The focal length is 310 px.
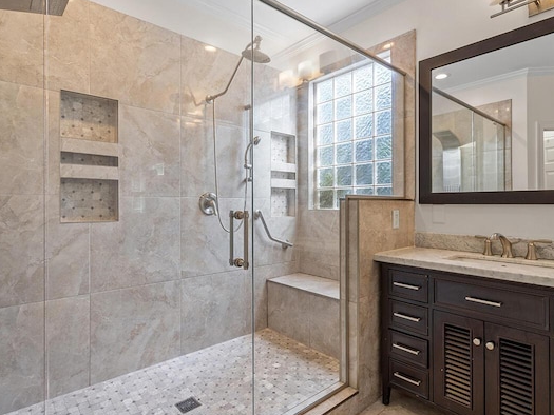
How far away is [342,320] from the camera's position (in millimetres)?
1905

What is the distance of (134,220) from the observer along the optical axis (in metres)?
2.06

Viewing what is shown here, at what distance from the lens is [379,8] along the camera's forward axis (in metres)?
2.41

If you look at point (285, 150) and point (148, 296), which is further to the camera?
point (285, 150)

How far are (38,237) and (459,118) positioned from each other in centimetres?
268

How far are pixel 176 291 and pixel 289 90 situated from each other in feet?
5.85

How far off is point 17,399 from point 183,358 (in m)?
0.94

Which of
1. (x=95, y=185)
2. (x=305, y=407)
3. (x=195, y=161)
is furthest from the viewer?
(x=195, y=161)

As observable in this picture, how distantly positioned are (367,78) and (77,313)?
2.53m

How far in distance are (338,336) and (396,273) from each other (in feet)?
1.97

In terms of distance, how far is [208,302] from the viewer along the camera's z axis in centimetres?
239

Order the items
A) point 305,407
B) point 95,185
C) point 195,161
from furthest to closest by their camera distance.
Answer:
1. point 195,161
2. point 95,185
3. point 305,407

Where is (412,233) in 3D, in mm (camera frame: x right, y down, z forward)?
(959, 184, 2244)

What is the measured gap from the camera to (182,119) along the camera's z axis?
222cm

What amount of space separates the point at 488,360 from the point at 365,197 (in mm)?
995

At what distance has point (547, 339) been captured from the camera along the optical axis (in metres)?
1.33

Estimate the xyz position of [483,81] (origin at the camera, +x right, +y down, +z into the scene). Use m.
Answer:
(1.27, -0.78, 1.95)

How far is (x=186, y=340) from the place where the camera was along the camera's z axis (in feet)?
7.48

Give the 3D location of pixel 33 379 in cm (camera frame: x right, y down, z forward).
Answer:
(-137, 97, 167)

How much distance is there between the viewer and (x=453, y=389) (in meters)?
1.61

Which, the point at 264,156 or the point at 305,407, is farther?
the point at 264,156

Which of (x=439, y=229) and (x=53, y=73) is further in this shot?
(x=439, y=229)

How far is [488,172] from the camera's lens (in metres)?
1.92
